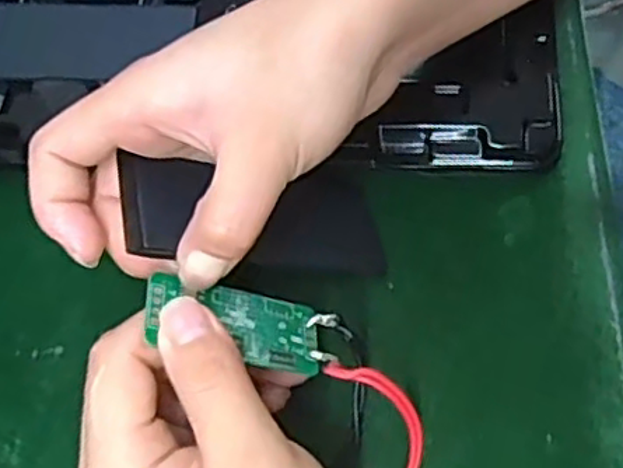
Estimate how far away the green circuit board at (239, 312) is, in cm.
23.8
